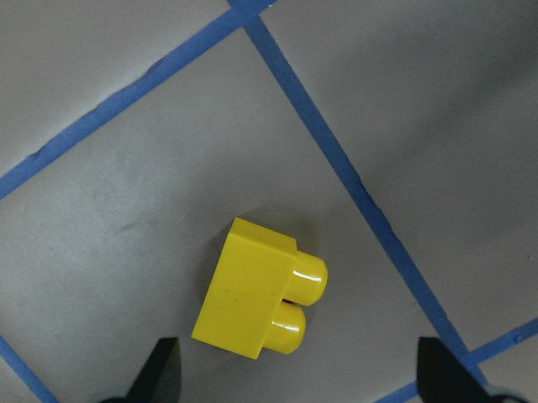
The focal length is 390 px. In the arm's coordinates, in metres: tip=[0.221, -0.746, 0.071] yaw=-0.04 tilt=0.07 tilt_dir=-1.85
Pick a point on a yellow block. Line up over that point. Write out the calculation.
Yellow block: pixel (249, 314)
Spot straight below the gripper: (297, 297)
Error right in the picture ≈ -0.025 m
Error up in the picture ≈ -0.007 m
Picture right, in the arm's axes = (cos(yaw), sin(yaw)) = (cos(-0.04), sin(-0.04)) = (0.999, -0.040)
Picture up, in the arm's axes = (-sin(yaw), cos(yaw)) = (0.040, 0.999)
Move = error right · picture right + error up · picture up = -0.025 · (0.999, -0.040) + (-0.007) · (0.040, 0.999) = (-0.025, -0.006) m
Target = tip + move = (0.221, -0.746) + (-0.025, -0.006) = (0.196, -0.752) m
Distance to move = √((-0.025)² + (-0.006)²) = 0.026 m
Lined up to begin with (within 0.02 m)? 0.026 ≥ 0.02, so no
